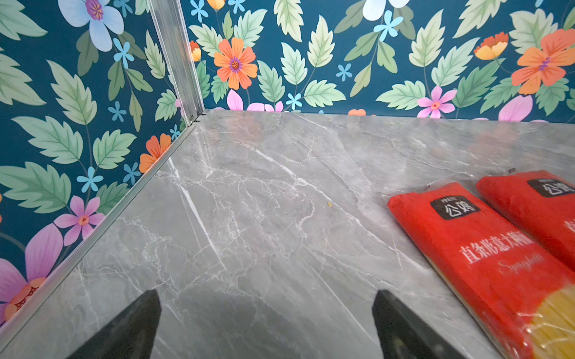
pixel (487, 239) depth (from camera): 19.1 centimetres
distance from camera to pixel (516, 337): 15.2 centimetres
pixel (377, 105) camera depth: 43.6 centimetres
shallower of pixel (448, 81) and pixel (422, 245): Pixel (422, 245)
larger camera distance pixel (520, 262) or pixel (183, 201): Pixel (183, 201)
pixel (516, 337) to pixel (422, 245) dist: 7.0 centimetres
